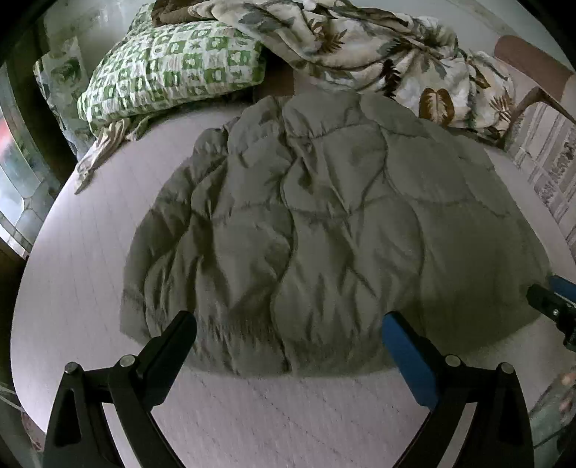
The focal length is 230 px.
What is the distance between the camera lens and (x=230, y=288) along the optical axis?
13.7cm

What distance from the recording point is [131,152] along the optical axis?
396 mm

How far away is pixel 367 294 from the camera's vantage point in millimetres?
127

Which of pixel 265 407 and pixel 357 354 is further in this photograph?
pixel 265 407

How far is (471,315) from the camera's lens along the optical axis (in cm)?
12.0

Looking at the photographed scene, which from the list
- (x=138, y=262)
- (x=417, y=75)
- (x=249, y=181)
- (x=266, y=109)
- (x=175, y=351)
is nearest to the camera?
(x=175, y=351)

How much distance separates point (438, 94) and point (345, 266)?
0.60 metres

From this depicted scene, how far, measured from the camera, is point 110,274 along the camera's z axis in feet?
0.76

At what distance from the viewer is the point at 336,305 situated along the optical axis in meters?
0.13

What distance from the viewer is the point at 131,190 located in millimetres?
328

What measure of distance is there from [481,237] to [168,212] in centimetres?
27.3

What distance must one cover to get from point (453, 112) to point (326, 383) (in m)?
0.67

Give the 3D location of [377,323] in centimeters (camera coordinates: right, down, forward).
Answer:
(5.4, 5.3, 12.1)

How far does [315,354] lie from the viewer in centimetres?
12.2

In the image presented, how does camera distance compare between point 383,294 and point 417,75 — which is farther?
point 417,75

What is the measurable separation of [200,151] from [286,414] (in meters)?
0.30

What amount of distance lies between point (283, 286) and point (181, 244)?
0.283ft

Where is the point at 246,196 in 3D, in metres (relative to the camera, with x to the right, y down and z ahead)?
(-0.034, -0.032, 0.188)

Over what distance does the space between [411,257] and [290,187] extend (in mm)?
108

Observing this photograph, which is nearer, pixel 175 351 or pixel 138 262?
pixel 175 351

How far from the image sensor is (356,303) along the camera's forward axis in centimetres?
12.6

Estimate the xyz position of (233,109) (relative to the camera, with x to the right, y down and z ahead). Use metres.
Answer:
(-0.128, -0.301, 0.478)

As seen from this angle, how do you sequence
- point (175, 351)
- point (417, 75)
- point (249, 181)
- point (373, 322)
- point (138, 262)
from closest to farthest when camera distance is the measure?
1. point (175, 351)
2. point (373, 322)
3. point (138, 262)
4. point (249, 181)
5. point (417, 75)
